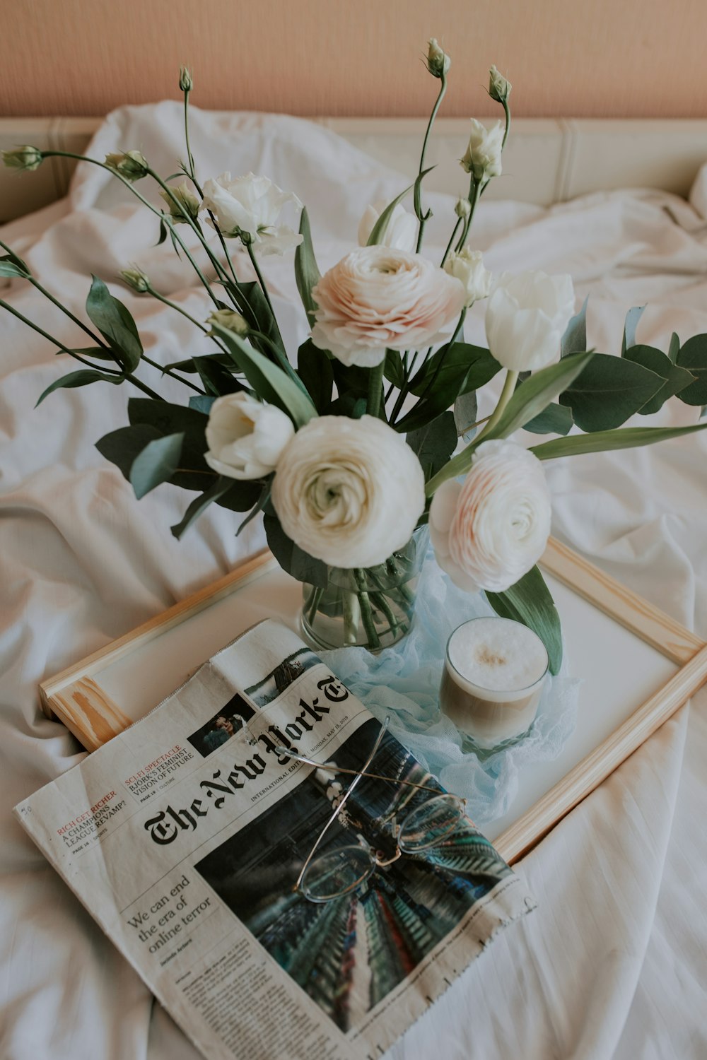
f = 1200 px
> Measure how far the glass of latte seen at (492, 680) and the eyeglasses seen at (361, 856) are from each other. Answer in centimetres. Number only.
15.5
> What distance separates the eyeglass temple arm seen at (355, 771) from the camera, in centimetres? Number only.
88.8
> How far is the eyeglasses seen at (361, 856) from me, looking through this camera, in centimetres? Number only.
84.5
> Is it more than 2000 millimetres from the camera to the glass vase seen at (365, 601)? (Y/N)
N
